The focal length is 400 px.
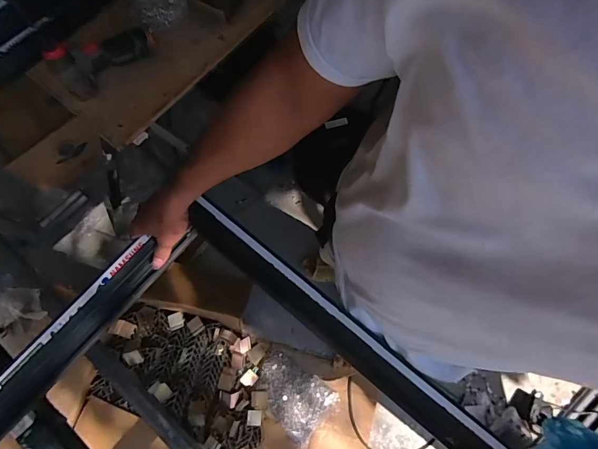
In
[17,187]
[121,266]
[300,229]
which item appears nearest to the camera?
[121,266]

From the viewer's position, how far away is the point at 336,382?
124.9cm

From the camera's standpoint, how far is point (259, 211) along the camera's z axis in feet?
4.521

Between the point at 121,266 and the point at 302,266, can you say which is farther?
the point at 302,266

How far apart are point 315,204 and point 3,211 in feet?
3.525

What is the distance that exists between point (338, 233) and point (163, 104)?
53.3 centimetres

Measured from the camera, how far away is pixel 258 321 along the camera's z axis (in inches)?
53.19

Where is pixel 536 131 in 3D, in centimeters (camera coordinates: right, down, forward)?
(11.0, -4.3, 18.6)

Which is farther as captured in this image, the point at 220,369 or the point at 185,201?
the point at 220,369

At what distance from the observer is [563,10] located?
0.514 ft

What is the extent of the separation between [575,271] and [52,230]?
1489 millimetres

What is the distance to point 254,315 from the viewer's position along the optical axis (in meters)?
1.364

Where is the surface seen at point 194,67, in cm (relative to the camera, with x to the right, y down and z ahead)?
(-21.8, -32.5, 82.0)

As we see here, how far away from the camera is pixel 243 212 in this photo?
135.9 centimetres

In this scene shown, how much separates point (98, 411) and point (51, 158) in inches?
31.20

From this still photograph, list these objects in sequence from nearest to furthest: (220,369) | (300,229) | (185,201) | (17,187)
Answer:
(185,201)
(220,369)
(300,229)
(17,187)

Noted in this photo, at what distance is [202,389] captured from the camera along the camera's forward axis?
3.756 feet

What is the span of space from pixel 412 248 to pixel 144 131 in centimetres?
64.4

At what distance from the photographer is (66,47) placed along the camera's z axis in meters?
0.705

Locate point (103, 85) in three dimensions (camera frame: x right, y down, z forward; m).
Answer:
(-0.375, -0.266, 0.755)

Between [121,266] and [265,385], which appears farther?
[265,385]

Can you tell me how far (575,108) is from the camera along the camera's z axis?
168mm

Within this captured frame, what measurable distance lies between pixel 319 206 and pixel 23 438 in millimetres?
1056
